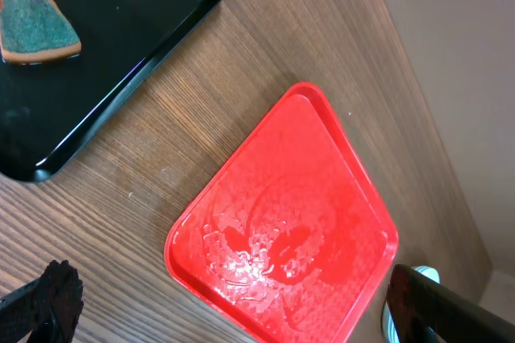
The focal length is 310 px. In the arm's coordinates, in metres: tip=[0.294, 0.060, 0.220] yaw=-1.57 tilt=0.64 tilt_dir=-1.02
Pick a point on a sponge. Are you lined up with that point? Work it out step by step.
Sponge: pixel (34, 28)
Going straight down, the gripper lands at: (100, 176)
Gap right in the picture ≈ -0.046 m
Gap up in the picture ≈ 0.118 m
Picture right, in the arm's axes = (cos(yaw), sin(yaw)) = (cos(-1.57), sin(-1.57)) = (0.001, -1.000)
Picture up, in the arm's axes = (-sin(yaw), cos(yaw)) = (1.000, 0.001)
Move = gap right × picture right + gap up × picture up = -0.046 × (0.001, -1.000) + 0.118 × (1.000, 0.001) = (0.118, 0.046) m
Goal = tip + move = (0.294, 0.060) + (0.118, 0.046) = (0.412, 0.106) m
Distance to move = √(0.118² + 0.046²) = 0.127 m
Lined up (within 0.02 m)? 0.127 ≥ 0.02, so no
